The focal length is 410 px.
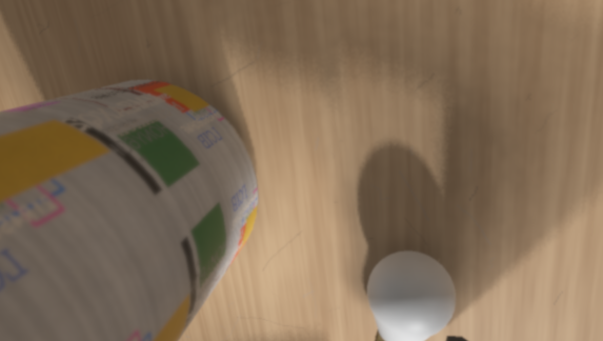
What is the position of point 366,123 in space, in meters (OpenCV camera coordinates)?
(0.017, -0.013, 0.111)

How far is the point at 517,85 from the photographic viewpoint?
100 mm

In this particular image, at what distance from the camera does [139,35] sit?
0.12 metres

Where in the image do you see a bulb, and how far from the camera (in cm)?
(407, 307), 10.2 cm

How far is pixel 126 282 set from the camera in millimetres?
63

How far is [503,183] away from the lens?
10.9 cm

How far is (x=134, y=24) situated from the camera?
11.6 centimetres

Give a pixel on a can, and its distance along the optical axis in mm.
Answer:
(31, 258), 51 mm

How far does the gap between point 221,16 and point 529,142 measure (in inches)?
3.39

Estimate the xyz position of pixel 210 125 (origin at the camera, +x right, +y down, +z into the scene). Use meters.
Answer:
(-0.024, -0.012, 0.106)

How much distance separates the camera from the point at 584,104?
0.10 metres

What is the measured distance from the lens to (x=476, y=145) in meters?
0.11

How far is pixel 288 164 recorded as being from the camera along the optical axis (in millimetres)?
120
